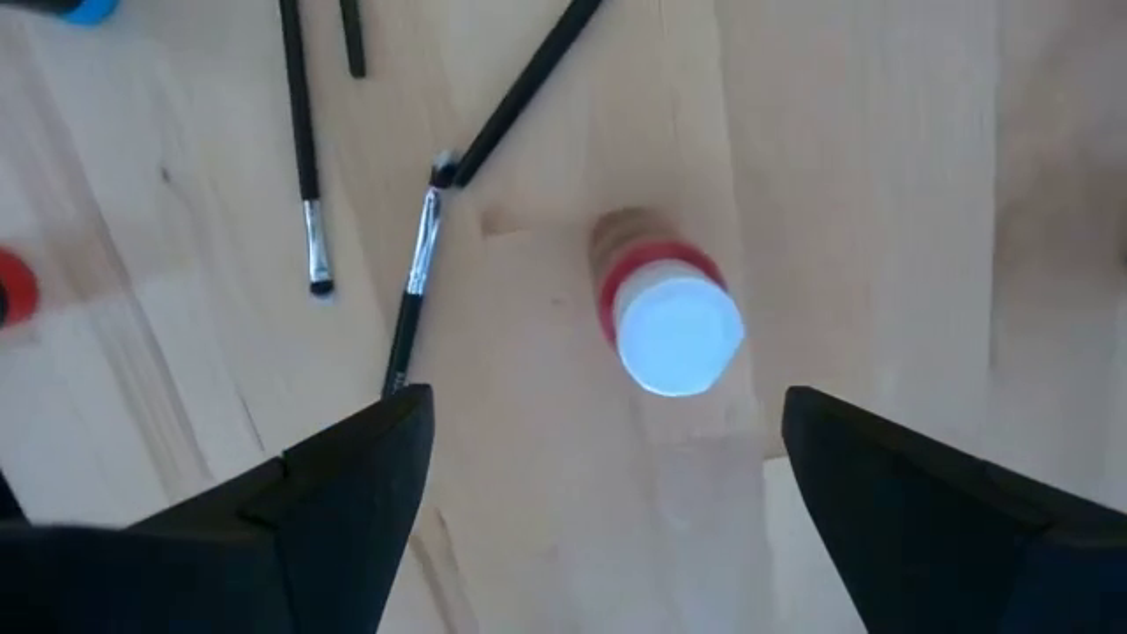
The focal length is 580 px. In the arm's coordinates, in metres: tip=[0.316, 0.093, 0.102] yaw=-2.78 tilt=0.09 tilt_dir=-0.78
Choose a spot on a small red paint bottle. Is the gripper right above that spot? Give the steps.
Small red paint bottle: at (673, 328)
Going straight down, the gripper lands at: (612, 378)
Offset right in the image: about 0.012 m
Offset up in the image: about 0.012 m
Image right, in the arm's axes = (cos(yaw), sin(yaw)) = (cos(-2.78), sin(-2.78)) = (-0.935, -0.354)
Image up, in the arm's axes = (-sin(yaw), cos(yaw)) = (0.354, -0.935)
Move = offset right * image right + offset up * image up = 0.012 * (-0.935, -0.354) + 0.012 * (0.354, -0.935) = (-0.007, -0.015) m
New position = tip + move = (0.316, 0.093) + (-0.007, -0.015) = (0.309, 0.078) m
Distance to move = sqrt((-0.007)^2 + (-0.015)^2) = 0.017 m
Lined up (within 0.02 m)? 0.017 < 0.02, so yes
